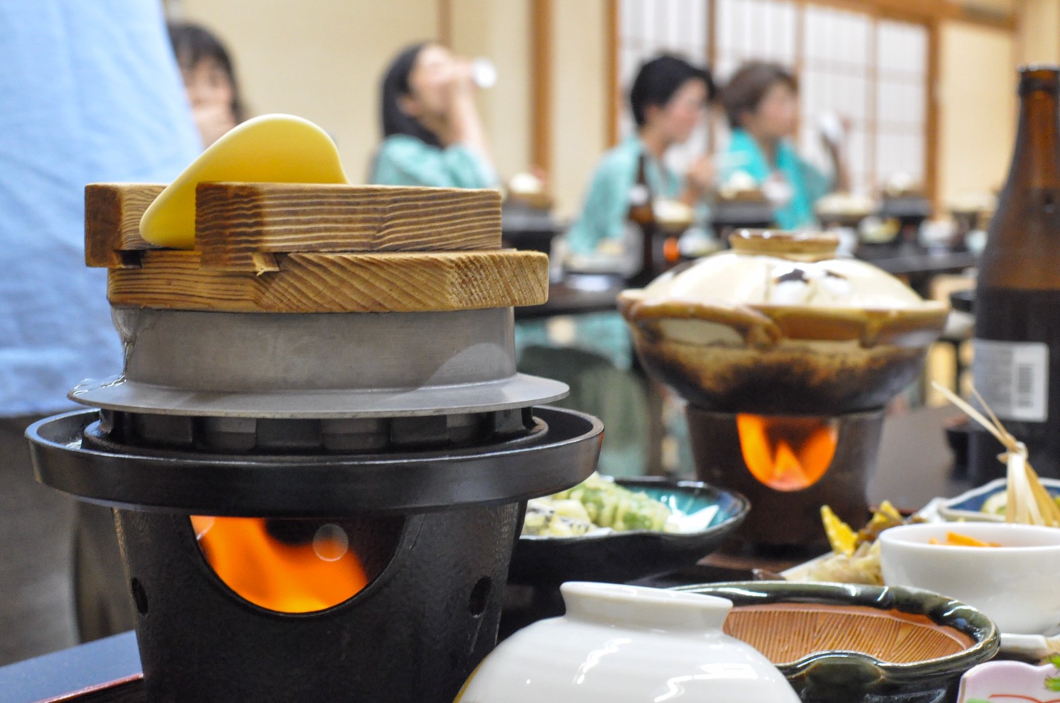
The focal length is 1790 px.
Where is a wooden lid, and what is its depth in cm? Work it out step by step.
Pixel: (314, 250)
Edge pixels: (85, 243), (546, 256)
Size in pixels = √((546 - 85)² + (256 - 243)²) = 461 px
Real size ≈ 15.9 cm
Distance = focal length × real size / size in pixels = 1790 × 15.9 / 461 = 61.7 cm
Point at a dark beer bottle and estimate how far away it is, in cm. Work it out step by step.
Pixel: (643, 226)
Edge pixels: (641, 152), (645, 285)
Size in pixels = √((645 - 641)² + (285 - 152)²) = 133 px
Real size ≈ 20.2 cm
Distance = focal length × real size / size in pixels = 1790 × 20.2 / 133 = 271.9 cm
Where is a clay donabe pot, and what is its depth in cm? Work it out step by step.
Pixel: (781, 329)
Edge pixels: (622, 314), (937, 336)
Size in pixels = √((937 - 622)² + (336 - 314)²) = 316 px
Real size ≈ 15.7 cm
Distance = focal length × real size / size in pixels = 1790 × 15.7 / 316 = 88.9 cm
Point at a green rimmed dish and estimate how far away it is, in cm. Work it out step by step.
Pixel: (633, 542)
Edge pixels: (508, 578), (749, 504)
Size in pixels = √((749 - 508)² + (578 - 504)²) = 252 px
Real size ≈ 10.8 cm
Distance = focal length × real size / size in pixels = 1790 × 10.8 / 252 = 76.7 cm
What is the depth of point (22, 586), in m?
1.069
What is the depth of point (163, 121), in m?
1.114
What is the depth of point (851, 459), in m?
0.910
